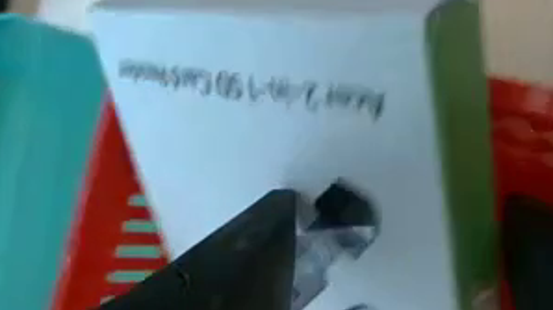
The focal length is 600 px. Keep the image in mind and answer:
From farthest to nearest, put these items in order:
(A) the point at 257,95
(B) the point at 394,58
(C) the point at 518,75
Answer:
(C) the point at 518,75 > (A) the point at 257,95 > (B) the point at 394,58

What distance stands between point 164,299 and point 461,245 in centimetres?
4.7

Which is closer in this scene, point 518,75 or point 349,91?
point 349,91

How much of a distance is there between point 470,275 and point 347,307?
25mm

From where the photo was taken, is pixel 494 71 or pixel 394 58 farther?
pixel 494 71

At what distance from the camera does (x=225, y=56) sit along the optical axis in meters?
0.105

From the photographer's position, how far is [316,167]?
3.99 inches

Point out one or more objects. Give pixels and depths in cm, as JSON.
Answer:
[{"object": "white packet", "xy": [284, 147], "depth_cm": 10.4}]

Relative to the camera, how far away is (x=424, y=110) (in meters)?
0.083

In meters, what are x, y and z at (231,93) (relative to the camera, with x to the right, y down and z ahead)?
(-0.008, -0.011, 0.108)

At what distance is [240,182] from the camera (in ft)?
0.380

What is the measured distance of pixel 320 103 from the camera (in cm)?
9.5

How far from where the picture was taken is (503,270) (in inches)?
3.89

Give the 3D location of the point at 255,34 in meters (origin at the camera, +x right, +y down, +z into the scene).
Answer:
(-0.003, -0.020, 0.098)

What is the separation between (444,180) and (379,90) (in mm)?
16

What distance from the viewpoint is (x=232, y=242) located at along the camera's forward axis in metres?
0.082

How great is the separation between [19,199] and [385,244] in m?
0.238

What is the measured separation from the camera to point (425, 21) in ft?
0.253
